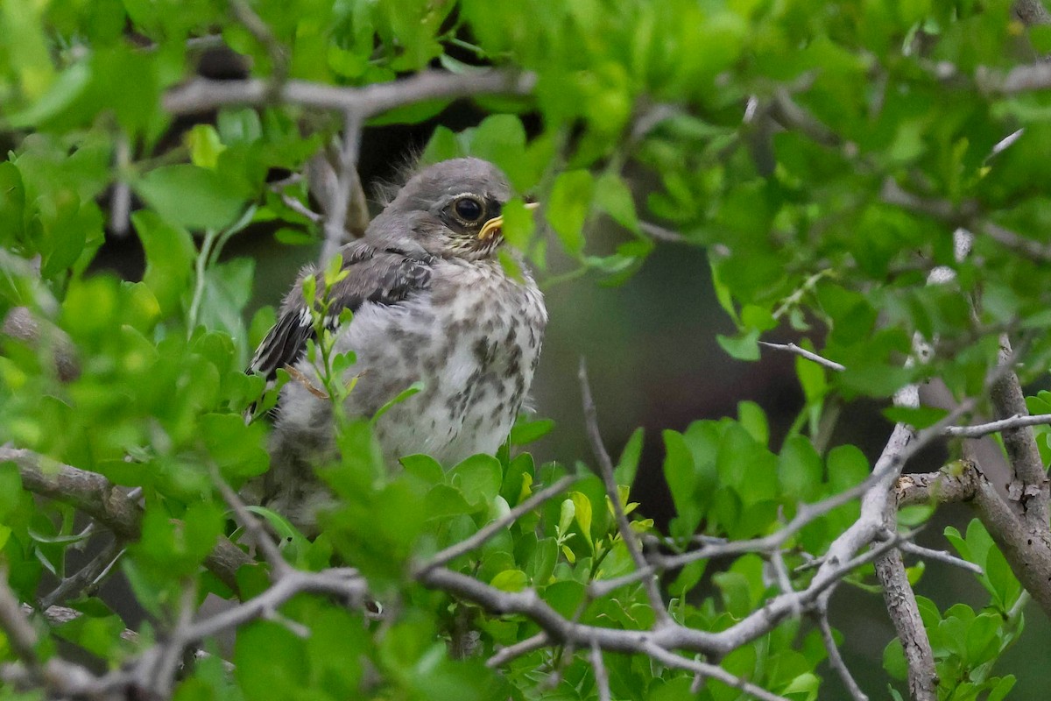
Calculate the distance from the bare branch at column 347, row 95 to the green leaf at column 191, row 196. I need it in meters.
Answer: 0.043 metres
Which is the more faraway one, point column 225, row 300 or point column 868, row 123?
Answer: point column 225, row 300
Find the distance between the green leaf at column 191, row 196 and the camera. I need it in meters.
Answer: 0.431 metres
